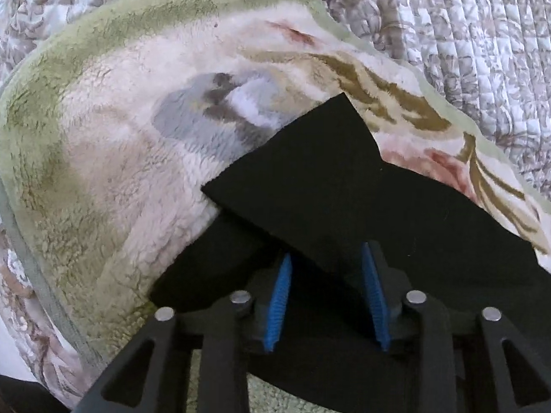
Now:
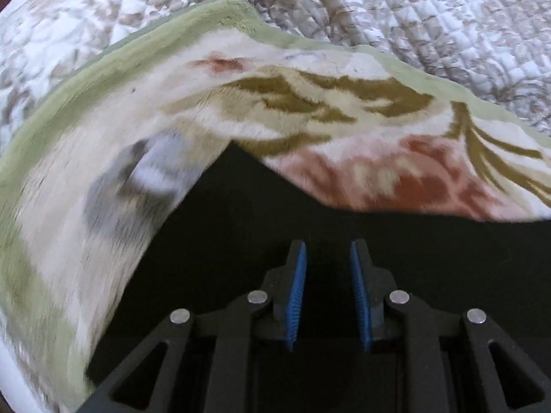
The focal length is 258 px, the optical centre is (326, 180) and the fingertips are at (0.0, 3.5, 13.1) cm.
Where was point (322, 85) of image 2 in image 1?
[377, 84]
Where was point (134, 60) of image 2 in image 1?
out of view
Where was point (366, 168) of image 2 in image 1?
[399, 162]
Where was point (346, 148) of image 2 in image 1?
[387, 142]
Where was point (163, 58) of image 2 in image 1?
[244, 8]
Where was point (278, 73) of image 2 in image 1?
[351, 62]
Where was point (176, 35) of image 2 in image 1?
out of view
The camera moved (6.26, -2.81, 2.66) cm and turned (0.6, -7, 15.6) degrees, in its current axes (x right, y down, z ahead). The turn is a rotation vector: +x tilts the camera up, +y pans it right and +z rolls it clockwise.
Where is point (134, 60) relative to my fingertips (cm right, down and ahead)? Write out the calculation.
Match in image 1: out of view, so can't triangulate
Depth by eye ≈ 16.8 cm
Right of the camera ≈ -17.6 cm
Down from the camera ≈ -10.9 cm
Offset = (right, down, depth) − fingertips = (-17.6, -10.9, 16.8) − (0.0, 3.5, 13.1) = (-17.6, -14.4, 3.7) cm
If I closed now, would that point be between the fingertips? no
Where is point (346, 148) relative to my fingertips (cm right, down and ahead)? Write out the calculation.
Match in image 1: (387, 142)
Lens distortion: small
With the camera's turn undone = (387, 142) rotated by (-0.6, 7, -15.6) degrees = (408, 124)
Shift in x = 408 − 346 = 62 px
Pixels from centre = 408 − 326 = 82 px
Depth = (focal length × move right − pixels from centre × move ahead) / shift = (258 × 6.26 − 82 × 2.66) / 62 = (1615.08 − 218.12) / 62 = 1396.96 / 62 = 22.5 cm
Right of the camera = (x − centre x) × depth / focal length = (346 − 326) × 22.5 / 258 = 1.7 cm
Down from the camera = (y − centre y) × depth / focal length = (148 − 180) × 22.5 / 258 = -2.8 cm
Offset = (right, down, depth) − fingertips = (1.7, -2.8, 22.5) − (0.0, 3.5, 13.1) = (1.7, -6.3, 9.4) cm
If I closed now, would that point be between the fingertips? no
